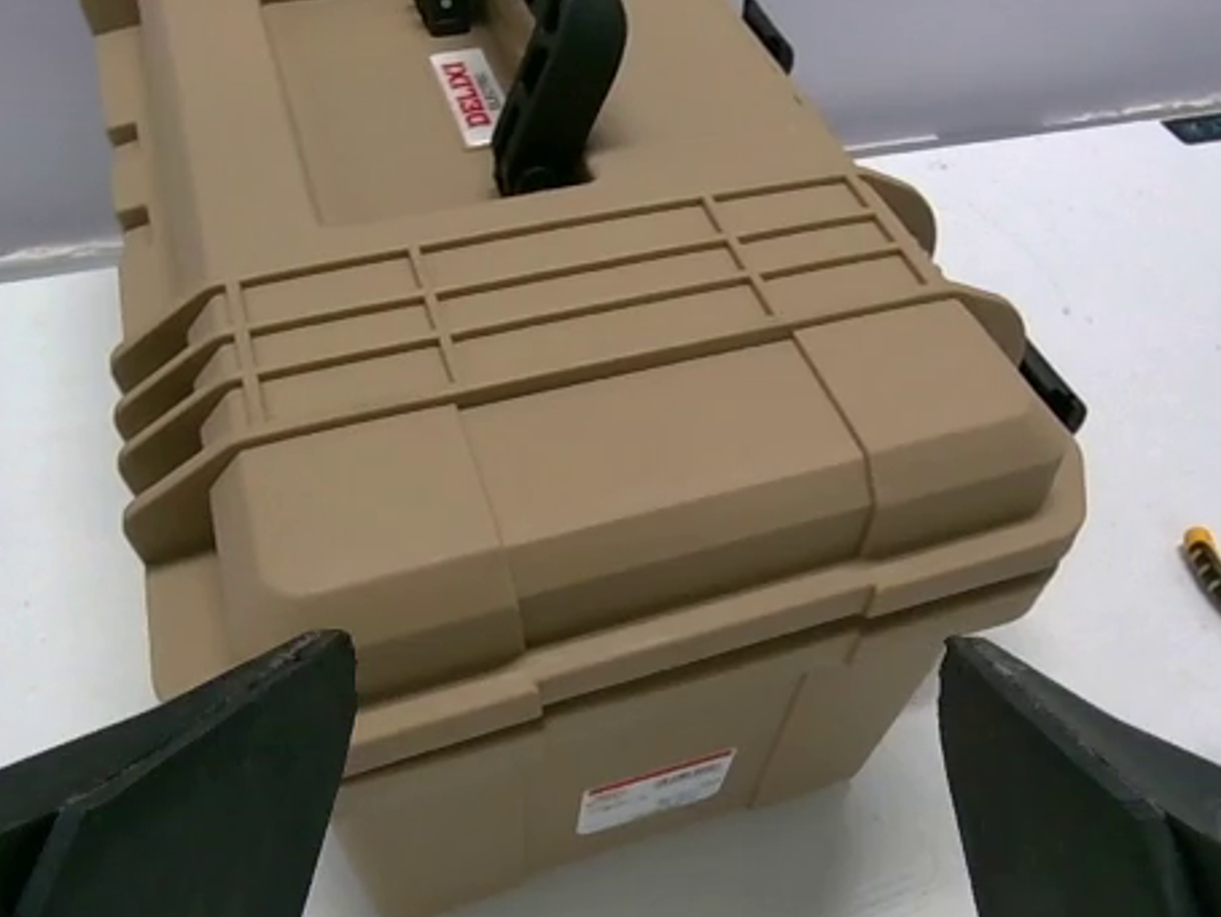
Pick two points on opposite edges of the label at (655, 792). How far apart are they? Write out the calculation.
True span ≈ 5.2 cm
Opposite edges: (580, 815), (727, 771)
Apparent span = √((727 - 580)² + (815 - 771)²) = 153 px
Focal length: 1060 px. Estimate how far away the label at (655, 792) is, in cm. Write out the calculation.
Depth = focal length × true span / apparent span = 1060 × 5.2 / 153 = 36.0 cm
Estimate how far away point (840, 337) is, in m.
0.273
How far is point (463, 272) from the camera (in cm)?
27.7
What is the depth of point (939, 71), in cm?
74.8
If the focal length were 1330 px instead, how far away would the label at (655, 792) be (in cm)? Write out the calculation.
Depth = focal length × true span / apparent span = 1330 × 5.2 / 153 = 45.2 cm
